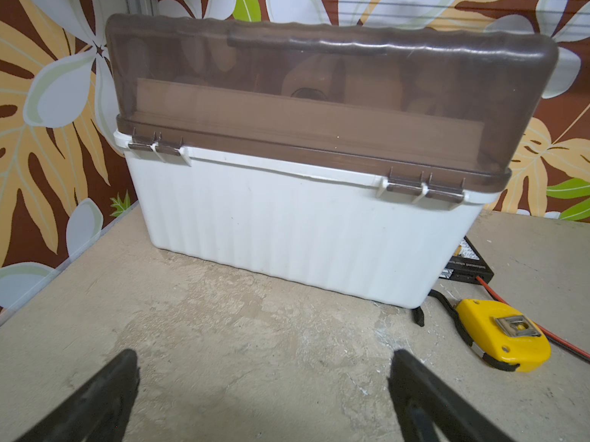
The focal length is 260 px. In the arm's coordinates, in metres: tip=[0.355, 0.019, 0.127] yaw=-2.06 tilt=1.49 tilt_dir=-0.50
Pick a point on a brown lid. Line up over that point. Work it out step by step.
Brown lid: pixel (295, 74)
Spot straight below the gripper: below the picture
Offset right in the picture ≈ 0.020 m
Offset up in the picture ≈ 0.151 m
Picture right, in the arm's axes = (cos(yaw), sin(yaw)) = (cos(-2.06), sin(-2.06)) = (-0.470, -0.883)
Picture up, in the arm's axes = (-sin(yaw), cos(yaw)) = (0.883, -0.470)
Move = offset right * picture right + offset up * picture up = 0.020 * (-0.470, -0.883) + 0.151 * (0.883, -0.470) = (0.124, -0.089) m
New position = tip + move = (0.355, 0.019) + (0.124, -0.089) = (0.479, -0.070) m
Distance to move = sqrt(0.124^2 + (-0.089)^2) = 0.153 m
Lined up before the move (within 0.02 m)? 0.153 >= 0.02, so no
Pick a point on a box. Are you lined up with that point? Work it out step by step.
Box: pixel (295, 232)
Spot straight below the gripper: below the picture
Offset right in the picture ≈ 0.034 m
Offset up in the picture ≈ 0.144 m
Picture right, in the arm's axes = (cos(yaw), sin(yaw)) = (cos(-2.06), sin(-2.06)) = (-0.470, -0.883)
Picture up, in the arm's axes = (-sin(yaw), cos(yaw)) = (0.883, -0.470)
Move = offset right * picture right + offset up * picture up = 0.034 * (-0.470, -0.883) + 0.144 * (0.883, -0.470) = (0.111, -0.098) m
New position = tip + move = (0.355, 0.019) + (0.111, -0.098) = (0.466, -0.079) m
Distance to move = sqrt(0.111^2 + (-0.098)^2) = 0.148 m
Lined up (within 0.02 m)? 0.148 >= 0.02, so no
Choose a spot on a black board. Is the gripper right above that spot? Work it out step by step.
Black board: pixel (469, 267)
Spot straight below the gripper: below the picture
Offset right in the picture ≈ 0.246 m
Offset up in the picture ≈ 0.168 m
Picture right, in the arm's axes = (cos(yaw), sin(yaw)) = (cos(-2.06), sin(-2.06)) = (-0.470, -0.883)
Picture up, in the arm's axes = (-sin(yaw), cos(yaw)) = (0.883, -0.470)
Move = offset right * picture right + offset up * picture up = 0.246 * (-0.470, -0.883) + 0.168 * (0.883, -0.470) = (0.033, -0.296) m
New position = tip + move = (0.355, 0.019) + (0.033, -0.296) = (0.388, -0.277) m
Distance to move = sqrt(0.033^2 + (-0.296)^2) = 0.298 m
Lined up (within 0.02 m)? 0.298 >= 0.02, so no
